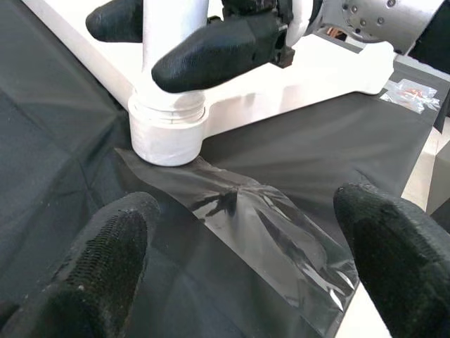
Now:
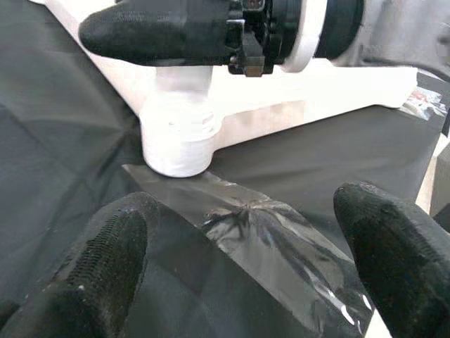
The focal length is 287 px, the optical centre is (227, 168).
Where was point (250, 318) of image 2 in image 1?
[234, 291]
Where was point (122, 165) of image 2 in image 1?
[114, 148]
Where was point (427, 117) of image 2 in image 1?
[419, 111]
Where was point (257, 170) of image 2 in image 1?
[248, 155]
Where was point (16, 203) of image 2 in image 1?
[10, 179]
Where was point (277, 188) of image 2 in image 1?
[266, 173]
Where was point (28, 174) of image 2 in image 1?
[22, 152]
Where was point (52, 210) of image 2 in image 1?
[45, 187]
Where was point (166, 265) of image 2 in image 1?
[154, 241]
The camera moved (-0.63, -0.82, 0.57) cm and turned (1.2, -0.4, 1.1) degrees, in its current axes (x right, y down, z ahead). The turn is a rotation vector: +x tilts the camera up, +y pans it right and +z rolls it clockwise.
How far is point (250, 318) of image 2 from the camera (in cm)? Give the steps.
Same point in image 1: (234, 291)
Lens distortion: small
Corrected for the turn = (234, 291) rotated by (-1.2, 0.4, -1.1) degrees = (239, 298)
Parallax in y = 298 − 318 = -20 px
Pixels from centre = 298 − 168 = 130 px
Depth = (focal length × move down − pixels from centre × move ahead) ÷ parallax = (287 × (-0.82) − 130 × 0.57) ÷ (-20) = (-235.34 − 74.1) ÷ (-20) = -309.44 ÷ (-20) = 15.5 cm
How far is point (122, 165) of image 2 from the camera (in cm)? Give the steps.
Same point in image 1: (114, 148)
Lens distortion: small
Corrected for the turn = (114, 148) rotated by (-1.2, 0.4, -1.1) degrees = (116, 156)
Parallax in y = 156 − 165 = -9 px, too small to triangulate
Estimated depth ≈ 21.7 cm
